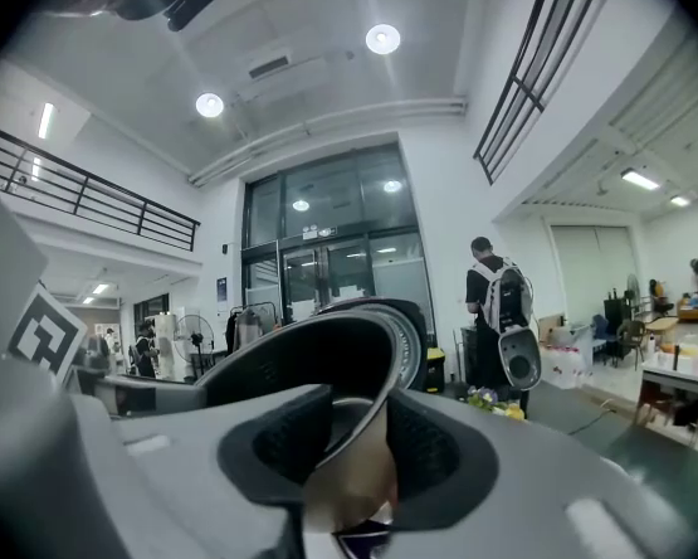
Measured from the camera, the farther of the point at (235, 180) and the point at (409, 214) is the point at (235, 180).
The camera sees the point at (511, 220) at a depth of 2.4 m.
From the viewpoint of this photo, the point at (282, 285) is 3.4 m away.
Seen from the camera, the point at (346, 304) lies at a depth of 0.4 m.
Comparing the point at (454, 254) with the point at (347, 191), the nearer to the camera is the point at (454, 254).
